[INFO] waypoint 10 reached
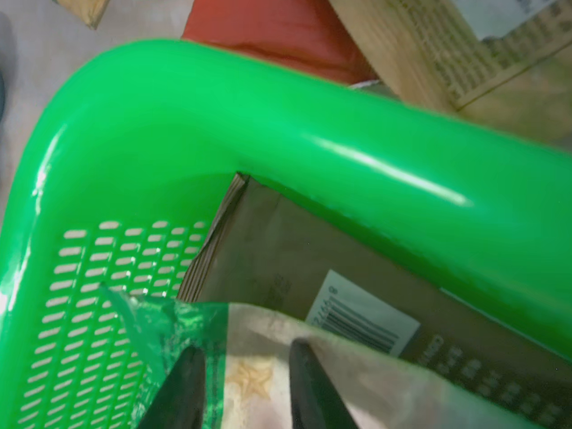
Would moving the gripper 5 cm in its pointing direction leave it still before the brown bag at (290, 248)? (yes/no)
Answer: no
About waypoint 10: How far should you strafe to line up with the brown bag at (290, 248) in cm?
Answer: right: 1.5
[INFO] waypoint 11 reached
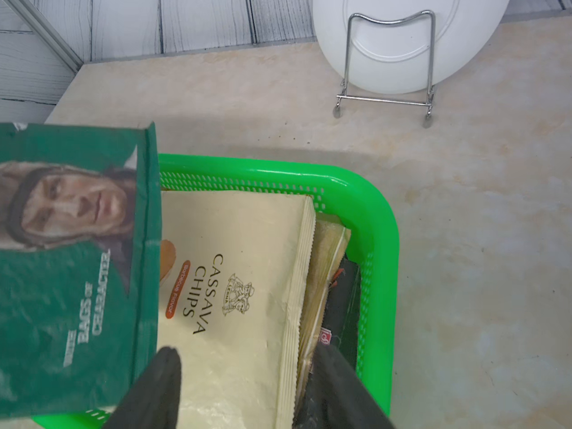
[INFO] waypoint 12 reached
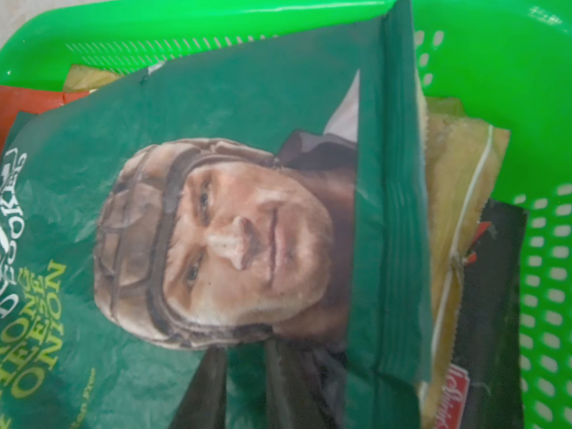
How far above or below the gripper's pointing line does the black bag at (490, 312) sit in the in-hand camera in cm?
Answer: up: 0.3
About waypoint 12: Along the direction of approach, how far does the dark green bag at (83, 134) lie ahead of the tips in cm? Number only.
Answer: 8.9
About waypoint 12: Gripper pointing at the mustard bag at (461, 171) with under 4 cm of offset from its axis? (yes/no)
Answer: no
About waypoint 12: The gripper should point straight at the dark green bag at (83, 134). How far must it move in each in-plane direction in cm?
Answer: left: 8.8 / up: 3.6
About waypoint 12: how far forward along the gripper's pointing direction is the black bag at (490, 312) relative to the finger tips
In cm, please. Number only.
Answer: 1.2
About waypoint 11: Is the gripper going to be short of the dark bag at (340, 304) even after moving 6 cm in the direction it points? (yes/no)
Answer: yes
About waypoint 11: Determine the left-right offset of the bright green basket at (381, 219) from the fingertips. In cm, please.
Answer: right: 11.0
